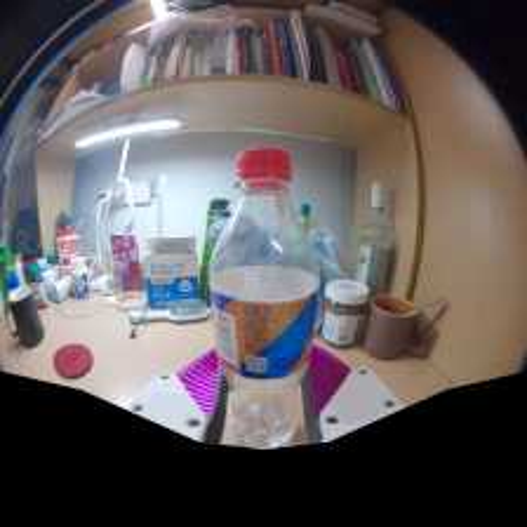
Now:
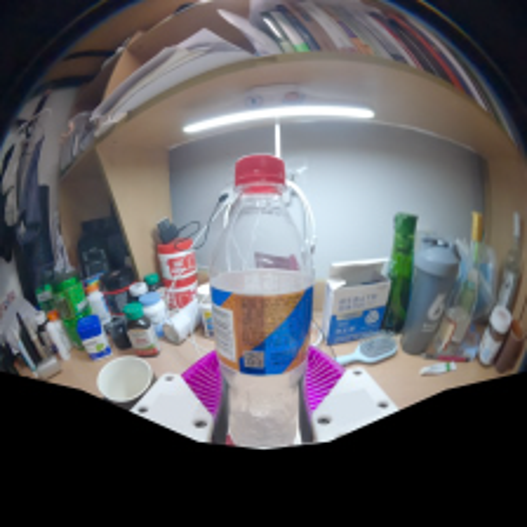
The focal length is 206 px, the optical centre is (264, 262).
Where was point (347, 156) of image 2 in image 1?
[199, 161]
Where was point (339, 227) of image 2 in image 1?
[187, 220]
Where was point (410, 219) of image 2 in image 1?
[220, 202]
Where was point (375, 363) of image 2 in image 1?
[182, 322]
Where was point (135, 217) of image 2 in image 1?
[47, 207]
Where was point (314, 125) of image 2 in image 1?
[179, 137]
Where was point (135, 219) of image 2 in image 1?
[46, 209]
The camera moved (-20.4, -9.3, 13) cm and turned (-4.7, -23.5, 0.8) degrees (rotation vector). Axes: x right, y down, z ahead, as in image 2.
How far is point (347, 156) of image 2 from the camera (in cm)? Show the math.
Match in image 1: (199, 161)
Lens distortion: too large to triangulate
Depth ≈ 49.8 cm
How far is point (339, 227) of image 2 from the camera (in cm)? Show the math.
Match in image 1: (187, 220)
Lens distortion: too large to triangulate
Depth ≈ 56.8 cm
